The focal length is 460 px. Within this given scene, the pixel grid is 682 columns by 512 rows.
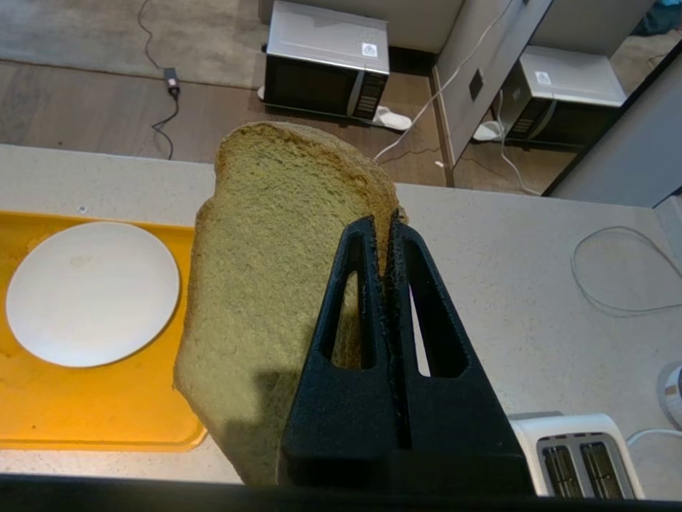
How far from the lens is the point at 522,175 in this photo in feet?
6.92

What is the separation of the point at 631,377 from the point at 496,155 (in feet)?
5.29

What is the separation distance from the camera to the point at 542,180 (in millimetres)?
2112

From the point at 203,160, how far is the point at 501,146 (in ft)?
4.46

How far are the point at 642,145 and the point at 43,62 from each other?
82.20 inches

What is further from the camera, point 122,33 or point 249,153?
point 122,33

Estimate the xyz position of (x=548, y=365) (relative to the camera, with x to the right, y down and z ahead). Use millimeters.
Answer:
(310, 162, 682)

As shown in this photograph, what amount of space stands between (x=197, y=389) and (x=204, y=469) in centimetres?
39.9

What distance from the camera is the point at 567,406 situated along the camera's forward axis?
2.142 ft

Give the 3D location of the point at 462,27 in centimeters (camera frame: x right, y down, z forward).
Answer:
(51.7, -96.5, 193.2)

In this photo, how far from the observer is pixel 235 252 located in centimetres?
16.2

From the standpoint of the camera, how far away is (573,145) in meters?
2.22

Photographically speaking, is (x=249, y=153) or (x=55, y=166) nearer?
(x=249, y=153)

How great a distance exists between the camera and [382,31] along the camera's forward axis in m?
1.93

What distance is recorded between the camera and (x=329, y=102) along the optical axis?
6.342ft

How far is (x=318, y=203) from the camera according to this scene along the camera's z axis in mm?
135

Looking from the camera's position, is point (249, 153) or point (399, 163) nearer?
point (249, 153)
